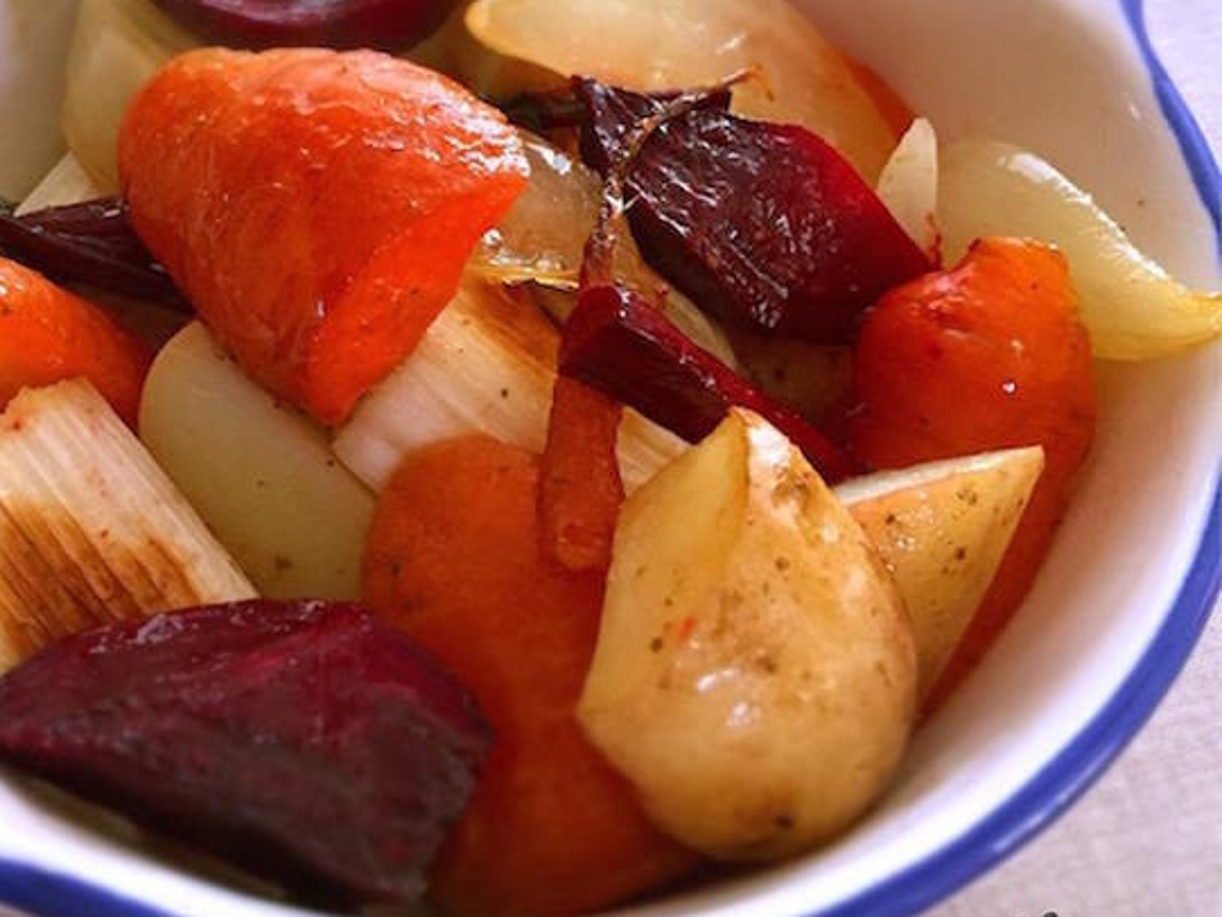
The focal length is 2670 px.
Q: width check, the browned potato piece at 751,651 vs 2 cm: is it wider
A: yes
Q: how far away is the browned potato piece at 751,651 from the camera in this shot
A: 27.6 cm
